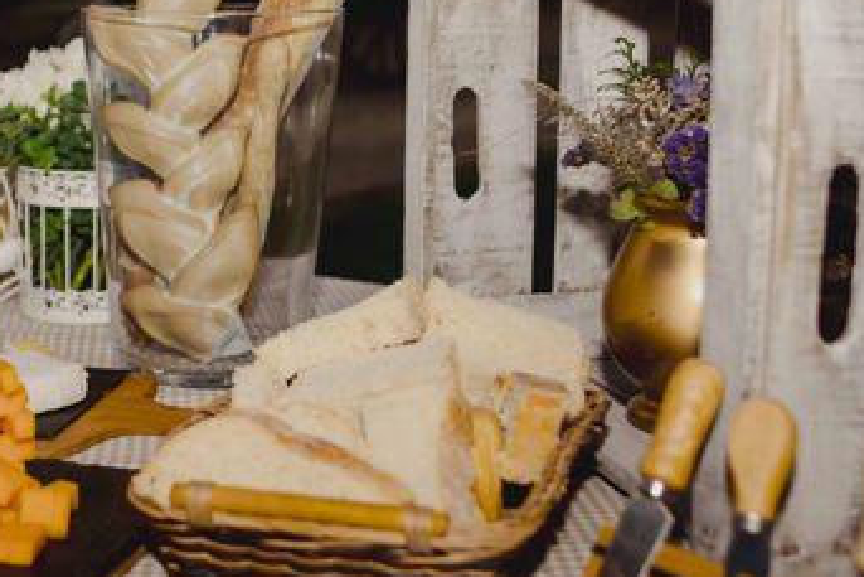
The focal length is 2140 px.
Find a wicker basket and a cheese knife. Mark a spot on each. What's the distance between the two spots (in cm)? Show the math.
Wicker basket: at (381, 555), depth ~ 119.7 cm
Cheese knife: at (754, 520), depth ~ 111.4 cm
Gap across the image ~ 18.9 cm
Depth gap = 119.7 - 111.4 = 8.3 cm
Total distance = sqrt(gap across the image**2 + depth gap**2) = sqrt(18.9**2 + 8.3**2) = 20.6 cm
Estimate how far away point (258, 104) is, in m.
1.588
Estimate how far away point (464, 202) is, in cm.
169.5
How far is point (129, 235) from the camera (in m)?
1.594
